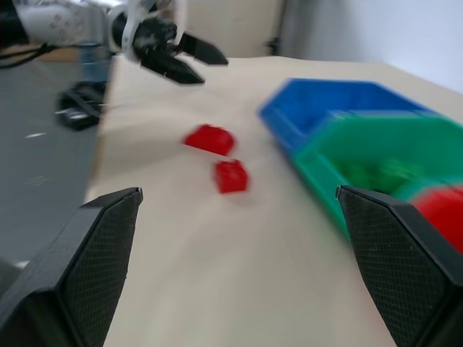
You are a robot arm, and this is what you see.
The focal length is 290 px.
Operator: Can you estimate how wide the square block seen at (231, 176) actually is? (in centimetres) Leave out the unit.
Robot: 3.6
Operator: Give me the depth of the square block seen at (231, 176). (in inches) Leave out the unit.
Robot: 11.3
